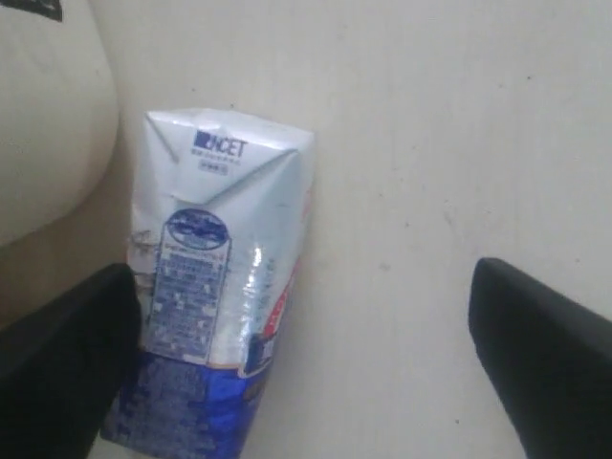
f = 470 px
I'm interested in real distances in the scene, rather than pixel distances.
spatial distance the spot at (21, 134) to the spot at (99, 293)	2 in
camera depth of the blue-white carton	5 in
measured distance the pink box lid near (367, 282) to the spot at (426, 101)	not in the image
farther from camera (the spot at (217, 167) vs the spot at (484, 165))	the spot at (484, 165)
